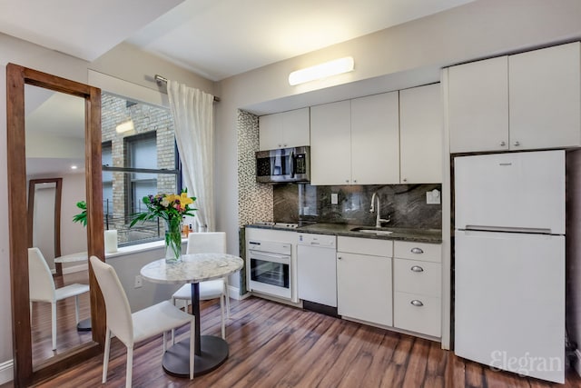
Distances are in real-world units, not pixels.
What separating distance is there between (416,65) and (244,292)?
2.99 m

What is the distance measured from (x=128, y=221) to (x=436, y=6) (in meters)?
3.50

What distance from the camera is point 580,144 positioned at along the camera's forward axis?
178 centimetres

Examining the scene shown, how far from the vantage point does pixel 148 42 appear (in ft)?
8.46

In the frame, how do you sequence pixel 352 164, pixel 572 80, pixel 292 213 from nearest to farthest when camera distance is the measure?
1. pixel 572 80
2. pixel 352 164
3. pixel 292 213

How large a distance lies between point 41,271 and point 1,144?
0.94 m

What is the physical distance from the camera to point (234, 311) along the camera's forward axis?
302 cm

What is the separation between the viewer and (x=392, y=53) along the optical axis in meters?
2.33

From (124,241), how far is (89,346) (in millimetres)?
1058

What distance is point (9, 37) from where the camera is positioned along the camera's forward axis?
6.21ft

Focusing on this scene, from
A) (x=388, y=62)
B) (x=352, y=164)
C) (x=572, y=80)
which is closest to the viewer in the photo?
(x=572, y=80)

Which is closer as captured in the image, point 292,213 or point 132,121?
point 132,121

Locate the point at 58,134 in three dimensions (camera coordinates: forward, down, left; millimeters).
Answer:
(2162, -467, 1835)

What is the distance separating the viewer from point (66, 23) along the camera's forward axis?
176 centimetres

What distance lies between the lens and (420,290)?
92.7 inches

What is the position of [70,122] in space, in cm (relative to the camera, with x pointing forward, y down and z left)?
(221, -58, 178)

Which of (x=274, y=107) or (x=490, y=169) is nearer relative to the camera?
(x=490, y=169)

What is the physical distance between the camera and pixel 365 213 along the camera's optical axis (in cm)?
321

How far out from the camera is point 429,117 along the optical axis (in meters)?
2.57

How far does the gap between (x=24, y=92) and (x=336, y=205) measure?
118 inches

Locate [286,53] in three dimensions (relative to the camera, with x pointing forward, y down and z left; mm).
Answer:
(2795, -1439, 42)

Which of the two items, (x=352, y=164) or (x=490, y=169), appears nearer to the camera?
(x=490, y=169)

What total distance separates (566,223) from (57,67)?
400 cm
